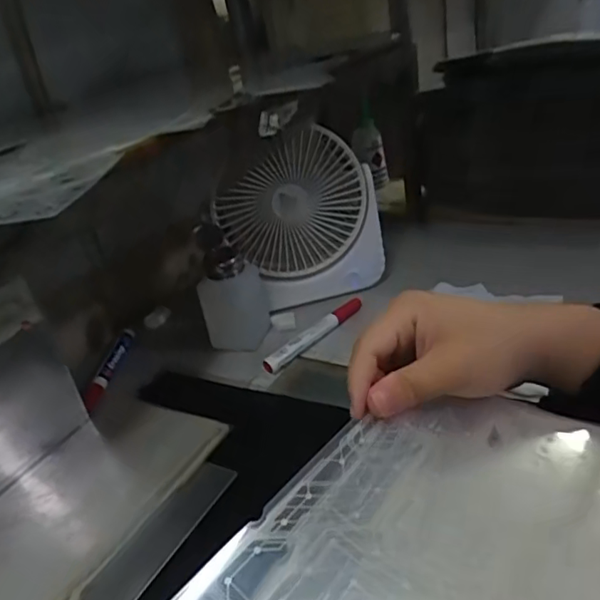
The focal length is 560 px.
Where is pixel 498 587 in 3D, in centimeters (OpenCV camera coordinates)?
(8.9, 12.9, 25.2)

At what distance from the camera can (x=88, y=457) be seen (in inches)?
18.62

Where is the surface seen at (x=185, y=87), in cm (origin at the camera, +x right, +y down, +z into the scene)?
(-15.7, -29.3, 77.3)

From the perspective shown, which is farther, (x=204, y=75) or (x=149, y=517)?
(x=204, y=75)

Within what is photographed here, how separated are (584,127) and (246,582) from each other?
696 mm

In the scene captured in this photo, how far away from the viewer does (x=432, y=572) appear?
0.852 ft

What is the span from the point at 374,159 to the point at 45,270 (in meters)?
0.614

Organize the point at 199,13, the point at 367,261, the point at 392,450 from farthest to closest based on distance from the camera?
the point at 199,13
the point at 367,261
the point at 392,450

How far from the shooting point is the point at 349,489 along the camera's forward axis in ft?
0.969

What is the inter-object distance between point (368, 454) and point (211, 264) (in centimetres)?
30.0

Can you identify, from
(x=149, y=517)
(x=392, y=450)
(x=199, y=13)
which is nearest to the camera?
(x=392, y=450)

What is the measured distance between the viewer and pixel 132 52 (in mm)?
742

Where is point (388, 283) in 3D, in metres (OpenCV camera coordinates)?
(0.106, -0.019, 0.678)

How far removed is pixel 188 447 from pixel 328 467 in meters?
0.205

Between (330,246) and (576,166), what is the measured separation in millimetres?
404

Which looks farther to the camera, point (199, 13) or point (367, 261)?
point (199, 13)

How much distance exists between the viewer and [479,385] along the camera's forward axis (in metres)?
0.339

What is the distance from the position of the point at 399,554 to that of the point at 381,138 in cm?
78.7

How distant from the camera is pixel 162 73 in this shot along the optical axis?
76.1cm

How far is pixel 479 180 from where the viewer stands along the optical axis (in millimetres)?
892

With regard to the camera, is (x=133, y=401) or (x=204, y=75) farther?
(x=204, y=75)

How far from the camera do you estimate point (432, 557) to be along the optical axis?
0.266 meters

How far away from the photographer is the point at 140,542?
389 millimetres
